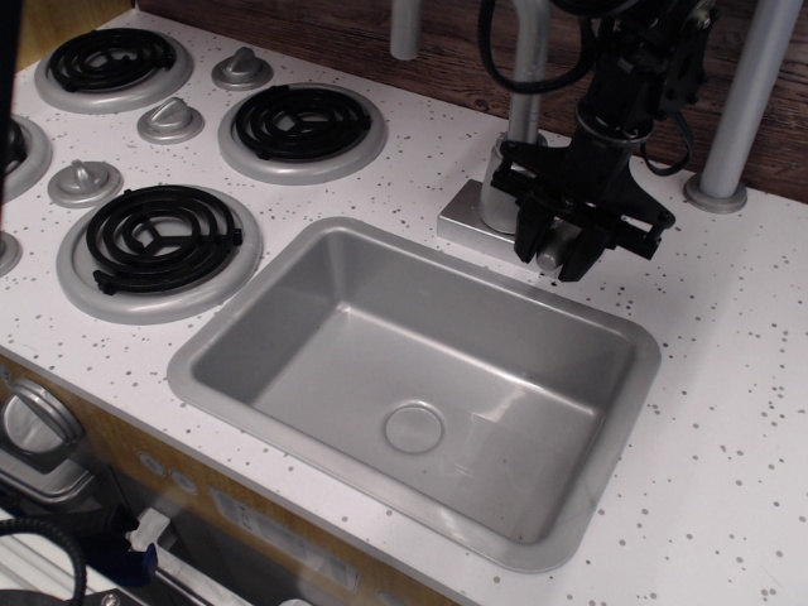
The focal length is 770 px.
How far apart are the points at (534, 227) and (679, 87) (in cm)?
11.4
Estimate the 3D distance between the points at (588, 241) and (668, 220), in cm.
4.4
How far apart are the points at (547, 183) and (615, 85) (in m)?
0.079
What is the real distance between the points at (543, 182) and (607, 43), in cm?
8.6
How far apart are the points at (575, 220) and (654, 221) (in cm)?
4.6
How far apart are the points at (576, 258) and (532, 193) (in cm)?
4.6
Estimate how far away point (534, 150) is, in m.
0.434
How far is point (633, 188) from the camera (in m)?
0.425
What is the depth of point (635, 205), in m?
0.417
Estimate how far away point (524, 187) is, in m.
0.441
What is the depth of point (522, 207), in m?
0.440
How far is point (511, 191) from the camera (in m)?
0.448
